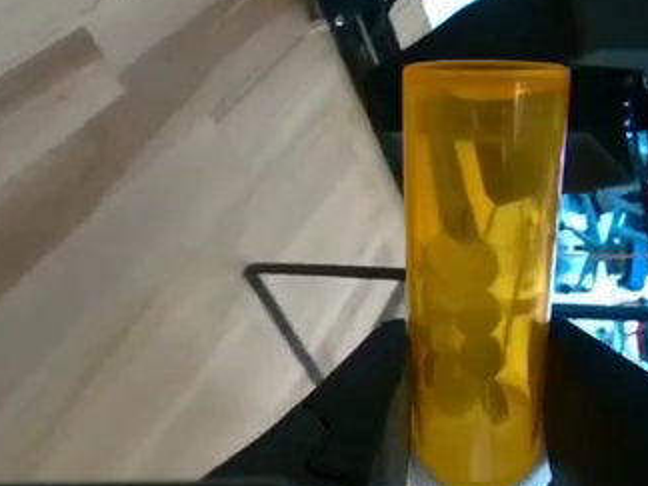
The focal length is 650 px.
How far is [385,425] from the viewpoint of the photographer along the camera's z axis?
71 millimetres

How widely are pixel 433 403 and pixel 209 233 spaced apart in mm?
392

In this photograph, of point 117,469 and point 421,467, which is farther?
point 117,469

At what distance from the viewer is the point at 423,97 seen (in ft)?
0.281

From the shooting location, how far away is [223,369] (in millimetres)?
486

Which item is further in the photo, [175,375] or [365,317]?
[365,317]

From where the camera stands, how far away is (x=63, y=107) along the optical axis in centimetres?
38.7

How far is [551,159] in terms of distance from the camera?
0.087 metres

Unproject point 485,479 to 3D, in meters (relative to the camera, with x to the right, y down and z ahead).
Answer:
(0.024, 0.036, 0.095)

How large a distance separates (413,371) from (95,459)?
14.08 inches

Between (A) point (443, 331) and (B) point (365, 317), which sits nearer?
(A) point (443, 331)

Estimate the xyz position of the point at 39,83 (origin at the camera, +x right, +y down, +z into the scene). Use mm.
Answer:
(-153, -88, 376)

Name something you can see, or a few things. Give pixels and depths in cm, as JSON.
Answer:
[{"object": "orange bottle", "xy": [483, 265], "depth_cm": 8.8}]

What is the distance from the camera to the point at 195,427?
0.467 m

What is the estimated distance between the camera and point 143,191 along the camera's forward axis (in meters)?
0.430

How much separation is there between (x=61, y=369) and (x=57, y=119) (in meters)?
0.141

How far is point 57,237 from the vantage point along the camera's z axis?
0.385m

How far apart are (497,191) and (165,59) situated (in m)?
0.396
